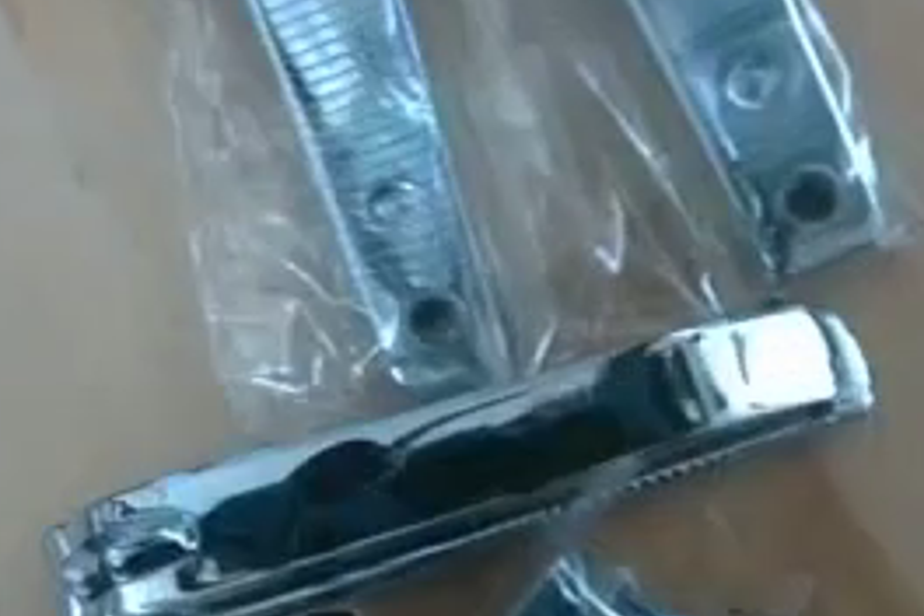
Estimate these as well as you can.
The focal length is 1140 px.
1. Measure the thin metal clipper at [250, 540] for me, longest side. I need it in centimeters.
7.5 centimetres.
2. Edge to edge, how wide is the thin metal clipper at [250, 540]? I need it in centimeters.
1.3 centimetres.
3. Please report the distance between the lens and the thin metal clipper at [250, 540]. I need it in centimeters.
10.1 centimetres.
